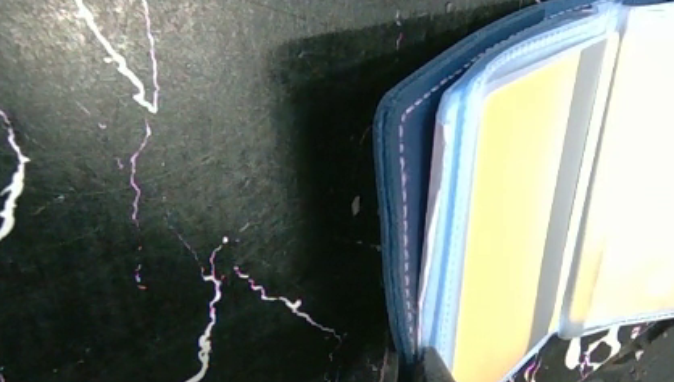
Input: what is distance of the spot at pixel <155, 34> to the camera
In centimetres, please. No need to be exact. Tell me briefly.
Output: The spot at pixel <155, 34> appears at a camera distance of 10 centimetres.
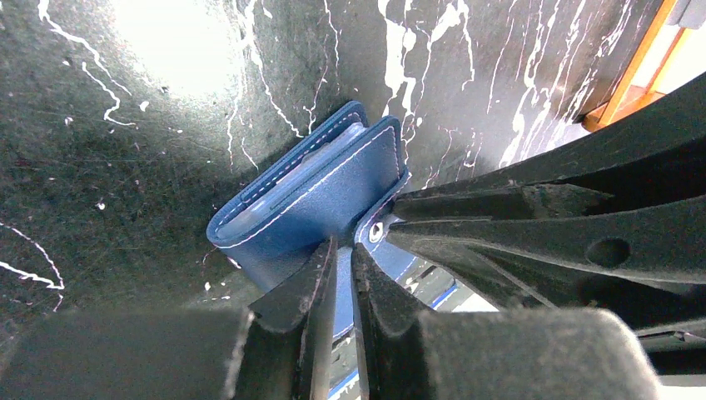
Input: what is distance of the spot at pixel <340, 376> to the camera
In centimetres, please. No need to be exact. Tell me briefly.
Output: The spot at pixel <340, 376> appears at a camera distance of 29 centimetres.
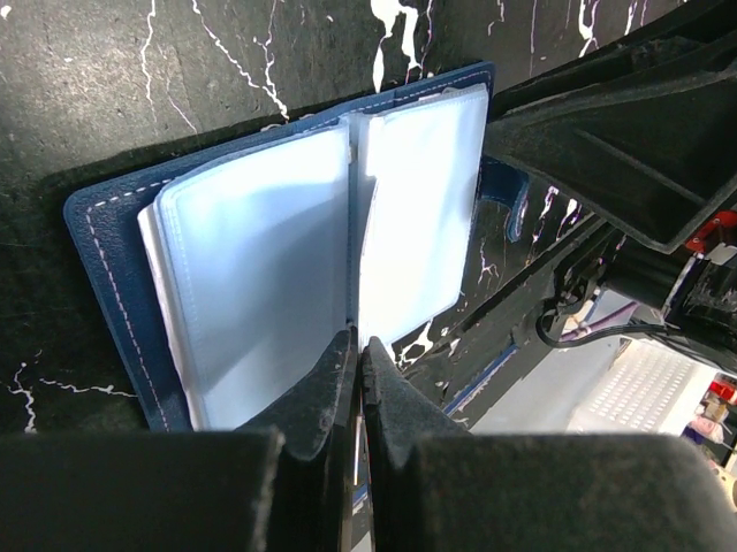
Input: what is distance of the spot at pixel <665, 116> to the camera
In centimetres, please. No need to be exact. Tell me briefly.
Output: The spot at pixel <665, 116> appears at a camera distance of 15 centimetres.
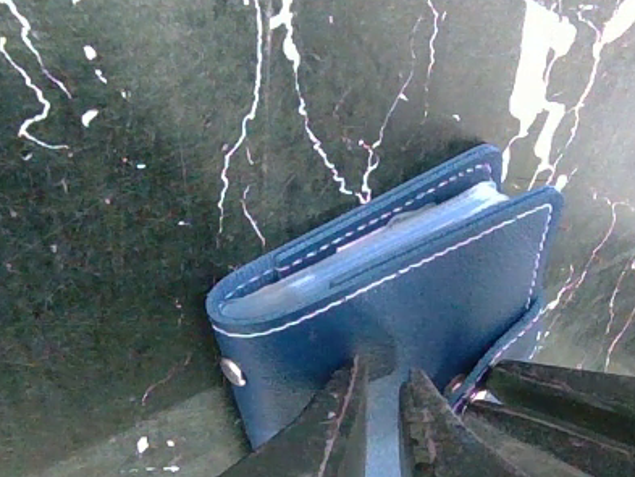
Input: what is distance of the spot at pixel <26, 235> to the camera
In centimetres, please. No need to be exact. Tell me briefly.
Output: The spot at pixel <26, 235> appears at a camera distance of 11 centimetres.
